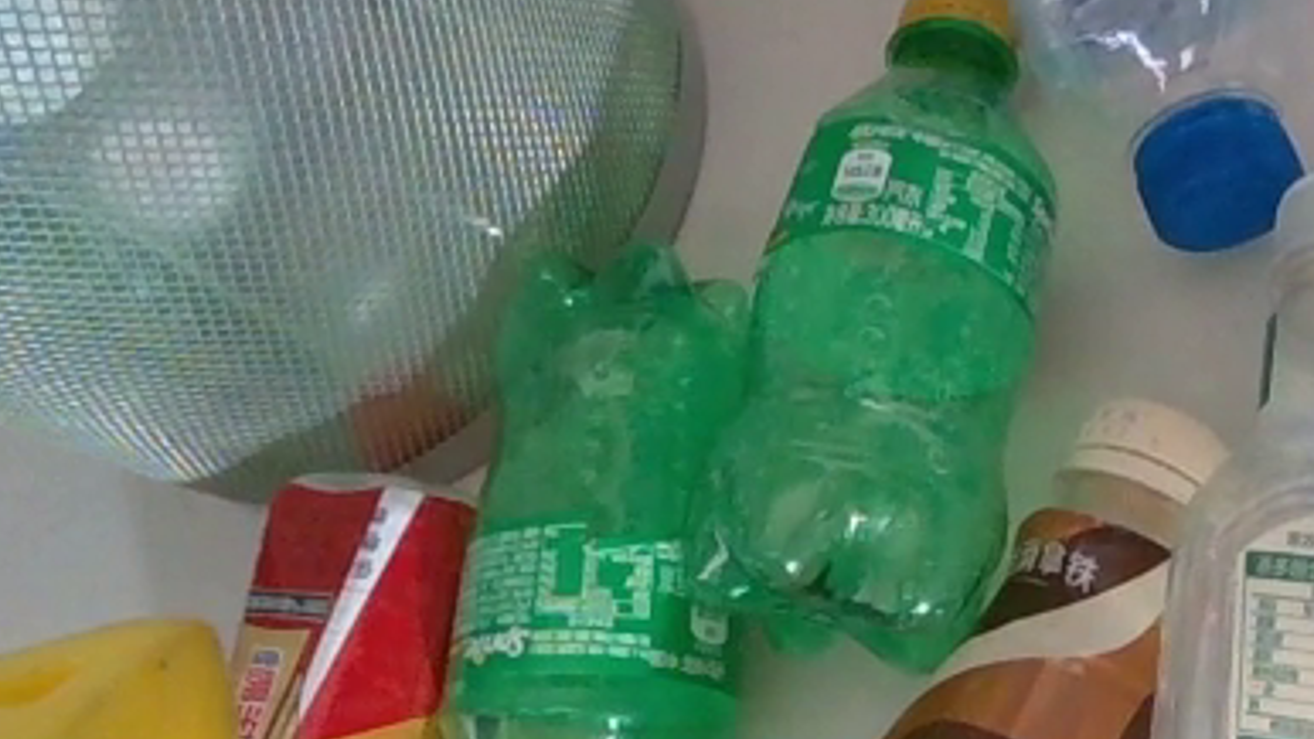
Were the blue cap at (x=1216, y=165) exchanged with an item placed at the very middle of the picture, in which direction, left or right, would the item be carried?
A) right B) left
A)
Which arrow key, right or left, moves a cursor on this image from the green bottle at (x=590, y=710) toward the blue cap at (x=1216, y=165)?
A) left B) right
B)
